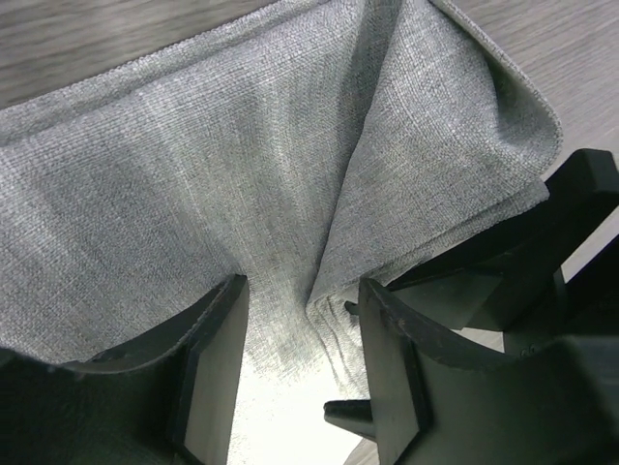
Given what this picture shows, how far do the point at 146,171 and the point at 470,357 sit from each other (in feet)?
0.34

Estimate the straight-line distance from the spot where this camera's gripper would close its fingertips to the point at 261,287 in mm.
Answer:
20

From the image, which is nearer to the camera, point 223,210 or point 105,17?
point 105,17

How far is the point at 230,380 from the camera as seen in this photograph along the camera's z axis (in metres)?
0.12

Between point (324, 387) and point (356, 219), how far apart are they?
116 millimetres

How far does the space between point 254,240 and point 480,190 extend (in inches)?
3.31

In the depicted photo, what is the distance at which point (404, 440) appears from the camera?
80 millimetres

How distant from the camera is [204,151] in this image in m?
0.13

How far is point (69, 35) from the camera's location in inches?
3.72

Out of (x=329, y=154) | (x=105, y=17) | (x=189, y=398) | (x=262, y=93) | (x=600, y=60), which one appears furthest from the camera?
(x=600, y=60)

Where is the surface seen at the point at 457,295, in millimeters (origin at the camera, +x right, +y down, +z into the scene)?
(63, 26, 162)

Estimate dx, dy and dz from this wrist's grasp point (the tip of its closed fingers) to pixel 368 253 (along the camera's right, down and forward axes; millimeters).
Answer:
(27, -11, 4)

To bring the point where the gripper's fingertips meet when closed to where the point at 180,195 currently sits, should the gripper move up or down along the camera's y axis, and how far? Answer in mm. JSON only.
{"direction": "up", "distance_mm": 31}

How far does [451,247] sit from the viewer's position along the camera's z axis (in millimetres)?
153

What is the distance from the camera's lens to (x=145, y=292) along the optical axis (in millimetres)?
132

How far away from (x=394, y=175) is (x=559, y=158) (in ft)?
0.64

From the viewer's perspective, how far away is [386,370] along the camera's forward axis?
96 millimetres

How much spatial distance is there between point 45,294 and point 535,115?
174 millimetres

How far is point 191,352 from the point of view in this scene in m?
0.08

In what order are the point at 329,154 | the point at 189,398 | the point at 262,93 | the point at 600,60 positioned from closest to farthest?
1. the point at 189,398
2. the point at 262,93
3. the point at 329,154
4. the point at 600,60

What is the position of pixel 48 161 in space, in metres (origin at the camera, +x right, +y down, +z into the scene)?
(-0.072, -0.020, 0.103)

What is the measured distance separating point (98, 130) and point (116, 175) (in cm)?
1.4

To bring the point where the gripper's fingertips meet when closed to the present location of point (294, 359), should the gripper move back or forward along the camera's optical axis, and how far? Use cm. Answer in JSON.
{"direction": "forward", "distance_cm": 4.5}

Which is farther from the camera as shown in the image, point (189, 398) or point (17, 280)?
point (17, 280)

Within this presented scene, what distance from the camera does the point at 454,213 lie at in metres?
0.14

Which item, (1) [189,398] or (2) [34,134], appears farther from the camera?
(2) [34,134]

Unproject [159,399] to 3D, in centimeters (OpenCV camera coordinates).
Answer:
(-2.4, 2.6, 6.0)
